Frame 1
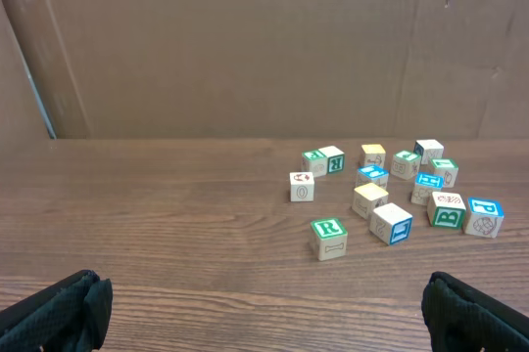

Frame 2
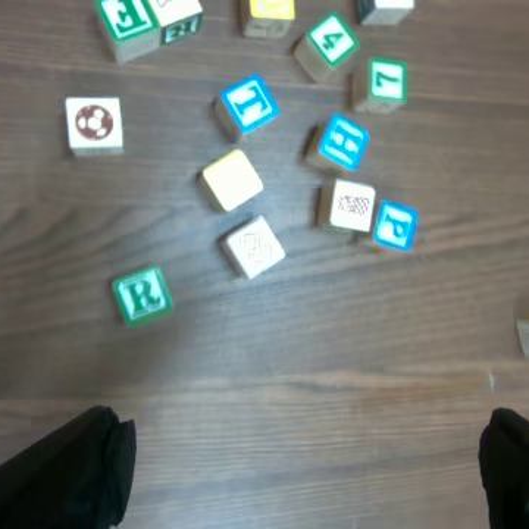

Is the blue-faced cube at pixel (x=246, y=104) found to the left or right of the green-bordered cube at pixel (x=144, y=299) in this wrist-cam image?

right

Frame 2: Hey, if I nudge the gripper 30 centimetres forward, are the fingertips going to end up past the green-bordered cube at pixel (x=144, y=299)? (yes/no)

Yes.

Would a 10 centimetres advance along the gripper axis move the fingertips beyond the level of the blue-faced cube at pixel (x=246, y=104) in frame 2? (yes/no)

No.

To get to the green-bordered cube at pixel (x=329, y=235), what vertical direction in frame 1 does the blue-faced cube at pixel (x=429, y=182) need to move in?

down

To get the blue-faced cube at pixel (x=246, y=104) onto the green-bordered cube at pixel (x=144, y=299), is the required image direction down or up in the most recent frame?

down

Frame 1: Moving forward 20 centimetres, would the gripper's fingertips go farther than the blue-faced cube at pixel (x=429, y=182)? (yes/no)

No.

